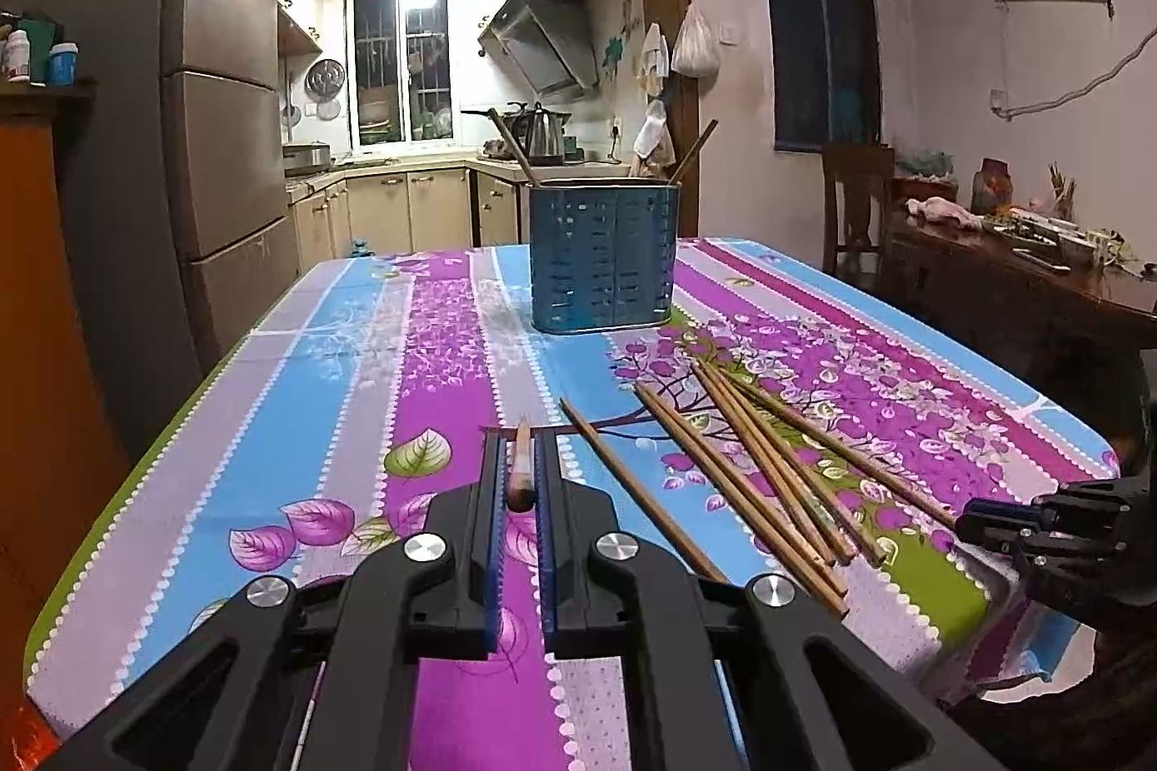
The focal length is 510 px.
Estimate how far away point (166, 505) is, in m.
0.254
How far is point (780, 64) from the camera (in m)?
1.656
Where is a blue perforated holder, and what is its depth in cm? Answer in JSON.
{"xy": [603, 239], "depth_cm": 47.3}
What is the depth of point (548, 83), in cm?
271.9
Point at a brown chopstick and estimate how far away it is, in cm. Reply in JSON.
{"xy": [603, 450], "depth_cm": 31.1}
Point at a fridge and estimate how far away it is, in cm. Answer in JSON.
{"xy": [182, 246], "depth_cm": 78.5}
